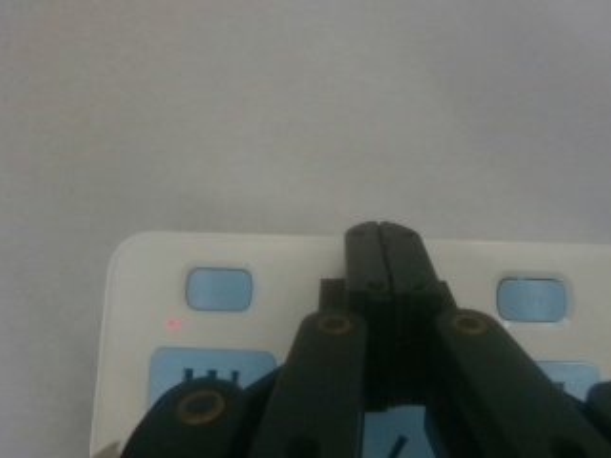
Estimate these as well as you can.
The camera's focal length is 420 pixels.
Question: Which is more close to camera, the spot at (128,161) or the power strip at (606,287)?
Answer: the power strip at (606,287)

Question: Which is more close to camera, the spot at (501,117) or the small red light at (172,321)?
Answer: the small red light at (172,321)

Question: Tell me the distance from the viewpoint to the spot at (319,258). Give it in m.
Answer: 0.111m

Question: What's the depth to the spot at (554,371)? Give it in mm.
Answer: 100mm

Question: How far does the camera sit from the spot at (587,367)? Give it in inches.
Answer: 3.9in

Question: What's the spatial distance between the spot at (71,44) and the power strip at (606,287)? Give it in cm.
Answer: 19.2cm

